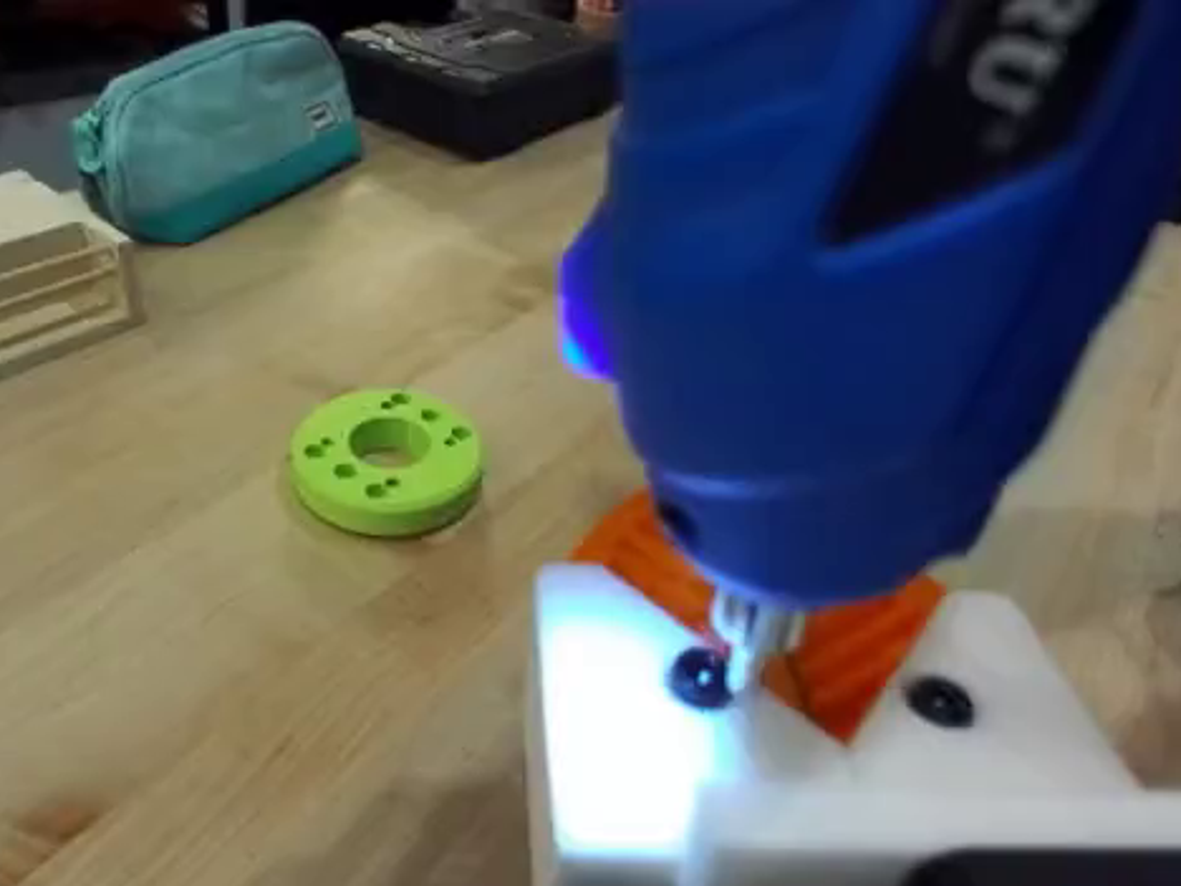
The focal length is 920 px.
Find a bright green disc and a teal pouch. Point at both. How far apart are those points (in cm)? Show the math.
Bright green disc: pixel (387, 465), depth ~ 43.6 cm
Teal pouch: pixel (218, 127), depth ~ 59.2 cm
Offset across the image ~ 25.2 cm
Depth offset = 59.2 - 43.6 = 15.6 cm
Distance = sqrt(offset across the image**2 + depth offset**2) = sqrt(25.2**2 + 15.6**2) = 29.6 cm
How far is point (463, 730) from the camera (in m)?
0.333
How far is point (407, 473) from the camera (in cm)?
40.6
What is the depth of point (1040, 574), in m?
0.430
